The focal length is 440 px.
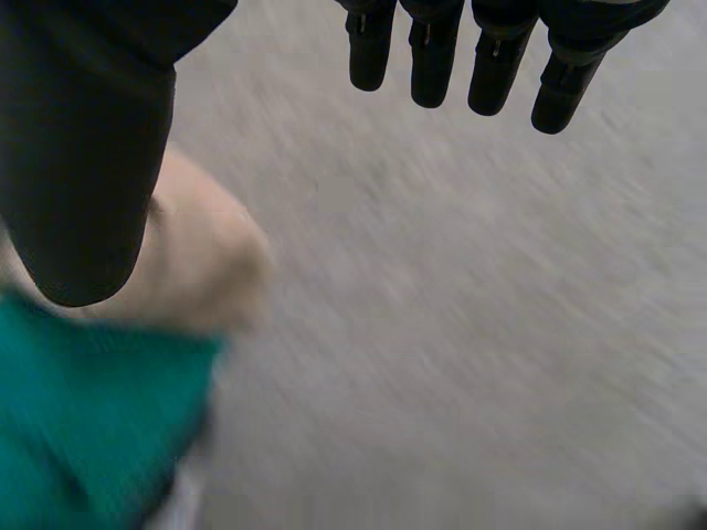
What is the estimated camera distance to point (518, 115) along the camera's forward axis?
59.6 cm

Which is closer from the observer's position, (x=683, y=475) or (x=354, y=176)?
(x=354, y=176)

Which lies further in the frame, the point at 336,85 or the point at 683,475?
the point at 683,475

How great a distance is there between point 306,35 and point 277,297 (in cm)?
34.4

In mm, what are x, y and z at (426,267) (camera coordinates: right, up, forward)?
(113, -9, 637)

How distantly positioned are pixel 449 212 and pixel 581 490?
1.958 ft

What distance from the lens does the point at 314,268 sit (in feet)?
2.017

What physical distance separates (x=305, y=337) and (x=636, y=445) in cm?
64.5

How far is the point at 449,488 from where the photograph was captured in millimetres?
751

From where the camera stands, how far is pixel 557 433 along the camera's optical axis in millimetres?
751

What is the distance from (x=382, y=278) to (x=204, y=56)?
36.9cm

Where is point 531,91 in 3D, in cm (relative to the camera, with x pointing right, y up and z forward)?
(24.9, 23.3, 59.0)

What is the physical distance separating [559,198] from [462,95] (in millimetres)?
212

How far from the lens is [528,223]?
640 mm

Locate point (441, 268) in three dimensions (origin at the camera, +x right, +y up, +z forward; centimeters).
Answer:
(13.5, -1.1, 64.1)

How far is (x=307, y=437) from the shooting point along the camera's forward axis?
2.251 ft

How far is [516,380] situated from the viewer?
71.1cm

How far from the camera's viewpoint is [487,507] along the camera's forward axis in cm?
77.4

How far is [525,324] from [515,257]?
0.113 meters

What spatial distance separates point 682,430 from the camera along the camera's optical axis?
0.788 metres

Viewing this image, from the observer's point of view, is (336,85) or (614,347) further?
(614,347)
